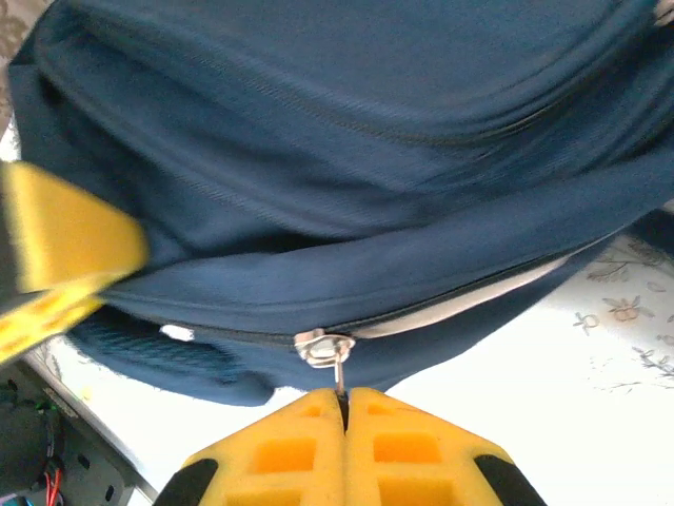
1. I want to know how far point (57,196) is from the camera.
10.6 cm
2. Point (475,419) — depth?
20.5 cm
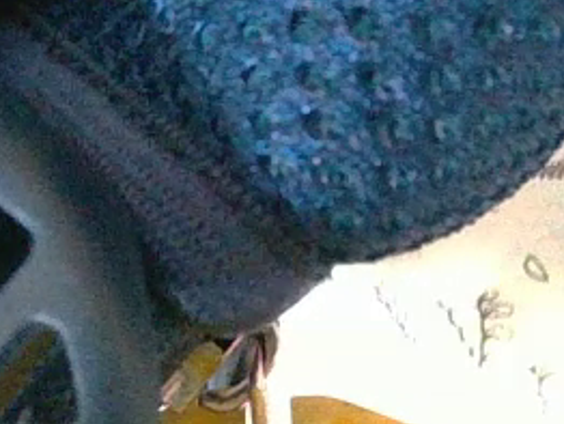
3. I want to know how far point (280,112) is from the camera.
6.3 cm
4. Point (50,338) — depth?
6.1 cm
